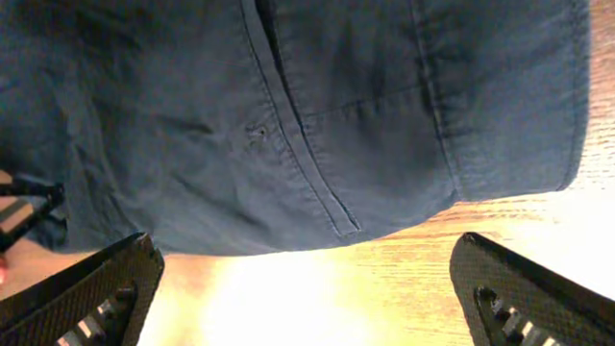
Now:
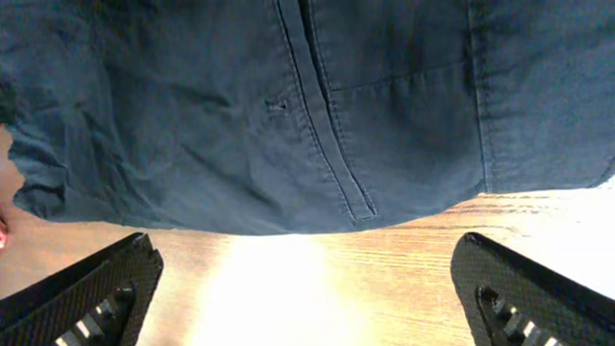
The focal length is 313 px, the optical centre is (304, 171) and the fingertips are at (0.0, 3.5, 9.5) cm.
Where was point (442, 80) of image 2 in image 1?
[404, 102]
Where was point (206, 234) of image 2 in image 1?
[201, 257]
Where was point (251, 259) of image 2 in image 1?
[248, 279]
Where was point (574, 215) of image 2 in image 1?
[552, 217]
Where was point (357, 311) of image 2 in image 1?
[356, 323]
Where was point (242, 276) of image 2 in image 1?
[240, 296]
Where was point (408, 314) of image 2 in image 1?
[405, 323]
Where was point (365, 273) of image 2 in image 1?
[359, 285]
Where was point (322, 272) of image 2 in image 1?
[318, 287]
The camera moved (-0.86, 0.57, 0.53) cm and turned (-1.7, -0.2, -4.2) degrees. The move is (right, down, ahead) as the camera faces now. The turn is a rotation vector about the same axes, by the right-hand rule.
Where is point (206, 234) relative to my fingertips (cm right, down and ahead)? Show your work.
Match in image 1: (201, 257)
Lens distortion: small
Corrected for the turn = (201, 257) rotated by (1.7, 0.2, 4.2) degrees = (197, 239)
Parallax in x = 197 − 206 = -9 px, too small to triangulate
Depth by eye ≈ 29.6 cm
Right of the camera = (x − centre x) × depth / focal length = (206 − 304) × 29.6 / 313 = -9.3 cm
Down from the camera = (y − centre y) × depth / focal length = (234 − 171) × 29.6 / 313 = 6.0 cm
From the fingertips = (right, down, depth) − fingertips = (-9.3, 6.0, 29.6) − (0.0, 3.5, 9.5) = (-9.3, 2.5, 20.1) cm
Would the fingertips close on that exact spot? no
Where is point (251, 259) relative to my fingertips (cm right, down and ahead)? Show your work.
Match in image 1: (248, 279)
Lens distortion: small
Corrected for the turn = (248, 279) rotated by (1.7, 0.2, 4.2) degrees = (242, 264)
Parallax in x = 242 − 251 = -9 px, too small to triangulate
Depth by eye ≈ 27.8 cm
Right of the camera = (x − centre x) × depth / focal length = (251 − 304) × 27.8 / 313 = -4.7 cm
Down from the camera = (y − centre y) × depth / focal length = (259 − 171) × 27.8 / 313 = 7.8 cm
From the fingertips = (right, down, depth) − fingertips = (-4.7, 7.8, 27.8) − (0.0, 3.5, 9.5) = (-4.7, 4.3, 18.3) cm
Would the fingertips close on that exact spot? no
